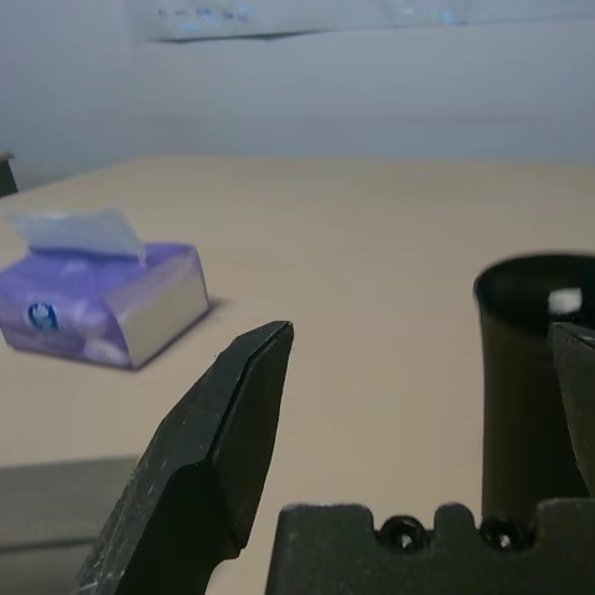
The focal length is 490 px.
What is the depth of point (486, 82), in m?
1.327
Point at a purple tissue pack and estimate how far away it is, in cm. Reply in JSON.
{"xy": [86, 306], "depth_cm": 32.7}
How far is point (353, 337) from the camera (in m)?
0.374
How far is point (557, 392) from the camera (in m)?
0.149
